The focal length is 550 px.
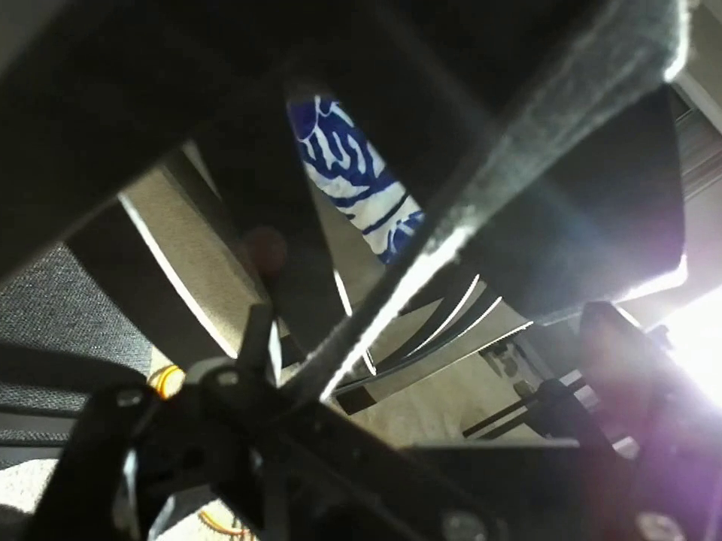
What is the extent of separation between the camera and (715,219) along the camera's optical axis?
12.265 feet

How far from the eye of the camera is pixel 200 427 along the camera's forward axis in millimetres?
109

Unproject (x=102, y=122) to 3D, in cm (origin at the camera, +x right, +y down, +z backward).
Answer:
(-3.5, -2.0, -7.4)

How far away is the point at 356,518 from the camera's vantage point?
0.077 meters

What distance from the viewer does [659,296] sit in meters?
3.863

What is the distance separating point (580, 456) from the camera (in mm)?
98

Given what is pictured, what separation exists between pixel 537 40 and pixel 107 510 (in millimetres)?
93

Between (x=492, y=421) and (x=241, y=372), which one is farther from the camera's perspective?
(x=492, y=421)

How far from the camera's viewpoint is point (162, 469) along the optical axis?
0.109 m

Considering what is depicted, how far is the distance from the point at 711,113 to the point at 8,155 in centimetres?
445.1

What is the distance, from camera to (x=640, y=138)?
11.0 cm

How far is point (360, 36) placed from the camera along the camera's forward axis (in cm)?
7.4

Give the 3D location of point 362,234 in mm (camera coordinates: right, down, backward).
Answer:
(3, -90, -1386)

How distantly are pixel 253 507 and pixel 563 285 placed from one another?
0.105 metres

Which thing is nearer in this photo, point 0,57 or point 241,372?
point 0,57

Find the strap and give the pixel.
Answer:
(433, 262)

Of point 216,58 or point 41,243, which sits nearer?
point 216,58

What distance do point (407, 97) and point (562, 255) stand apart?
0.260 feet
